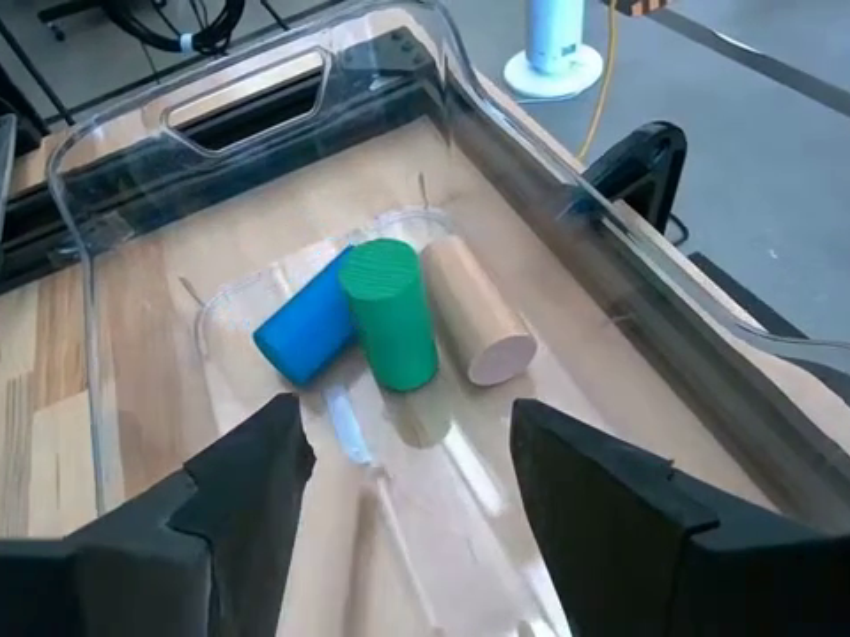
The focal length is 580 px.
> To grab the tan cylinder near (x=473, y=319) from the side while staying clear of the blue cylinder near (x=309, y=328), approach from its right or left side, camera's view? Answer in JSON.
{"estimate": "right"}
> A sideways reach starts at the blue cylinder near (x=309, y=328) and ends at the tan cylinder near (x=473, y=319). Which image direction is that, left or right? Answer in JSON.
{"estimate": "right"}
